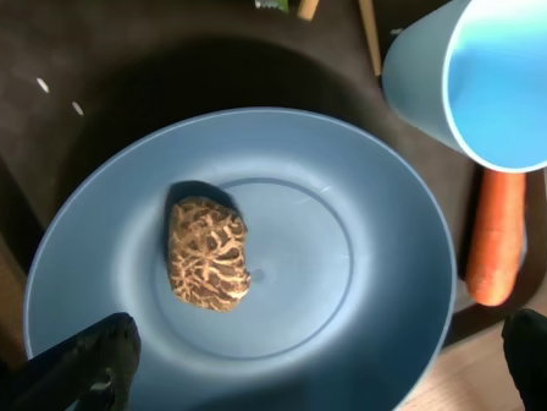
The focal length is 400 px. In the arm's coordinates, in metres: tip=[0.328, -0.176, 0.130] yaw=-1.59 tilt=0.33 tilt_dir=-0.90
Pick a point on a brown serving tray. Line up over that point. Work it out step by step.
Brown serving tray: pixel (150, 48)
Spot straight below the gripper: (258, 193)
Error right in the image ≈ -0.050 m
Error up in the image ≈ 0.075 m
Image right, in the arm's axes = (cos(yaw), sin(yaw)) = (cos(-1.59), sin(-1.59)) = (-0.019, -1.000)
Image up, in the arm's axes = (-sin(yaw), cos(yaw)) = (1.000, -0.019)
Move = error right · image right + error up · image up = -0.050 · (-0.019, -1.000) + 0.075 · (1.000, -0.019) = (0.076, 0.049) m
Target = tip + move = (0.328, -0.176) + (0.076, 0.049) = (0.404, -0.127) m
Length of the move = √(0.076² + 0.049²) = 0.090 m
Lined up before the move (within 0.02 m)? 0.090 ≥ 0.02, so no
